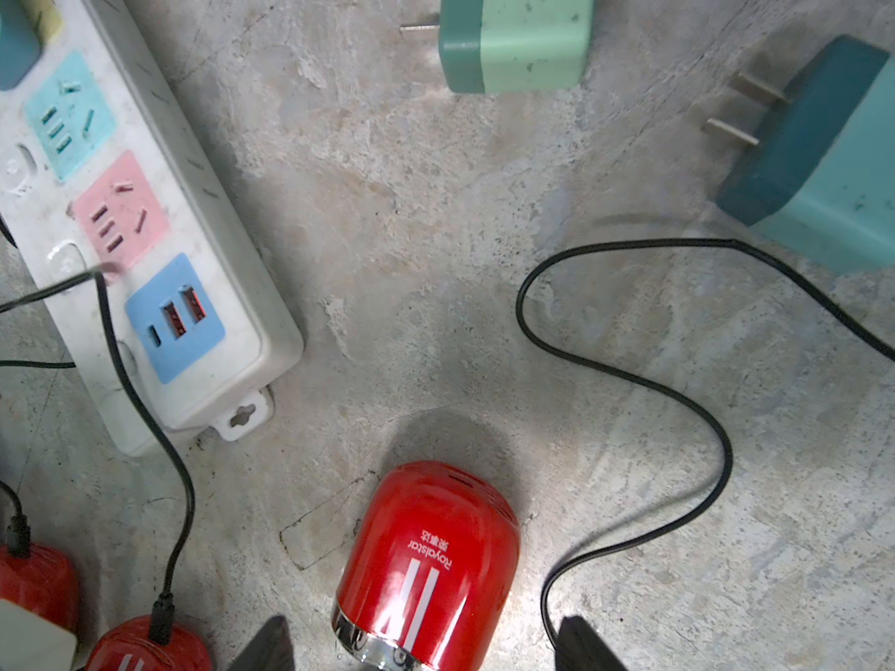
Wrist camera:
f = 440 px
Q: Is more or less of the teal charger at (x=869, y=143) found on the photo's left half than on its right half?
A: less
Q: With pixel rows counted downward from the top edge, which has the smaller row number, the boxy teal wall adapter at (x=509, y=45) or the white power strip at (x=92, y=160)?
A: the boxy teal wall adapter
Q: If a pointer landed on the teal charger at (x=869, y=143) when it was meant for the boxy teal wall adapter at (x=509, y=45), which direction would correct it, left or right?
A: left
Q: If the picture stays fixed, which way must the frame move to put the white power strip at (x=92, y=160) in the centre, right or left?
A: left
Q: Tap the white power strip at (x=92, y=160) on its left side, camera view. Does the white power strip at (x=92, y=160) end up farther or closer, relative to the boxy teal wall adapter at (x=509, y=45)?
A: closer
